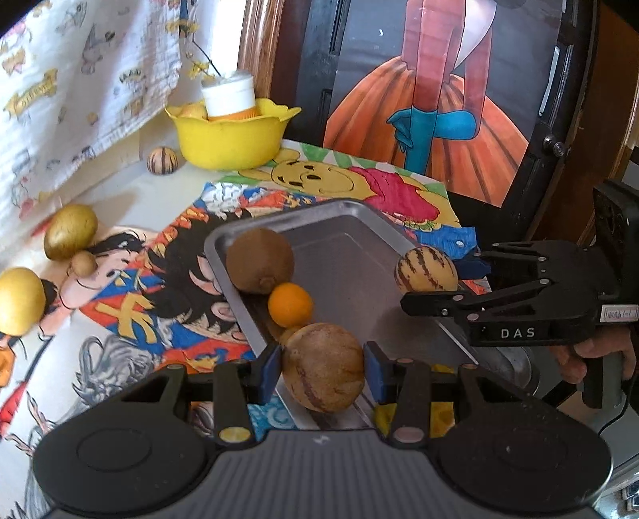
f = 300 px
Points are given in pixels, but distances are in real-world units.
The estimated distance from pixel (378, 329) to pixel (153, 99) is 43.9 cm.
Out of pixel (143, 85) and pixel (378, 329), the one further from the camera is pixel (143, 85).
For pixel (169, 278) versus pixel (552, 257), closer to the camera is pixel (552, 257).
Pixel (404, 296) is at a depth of 21.2 cm.
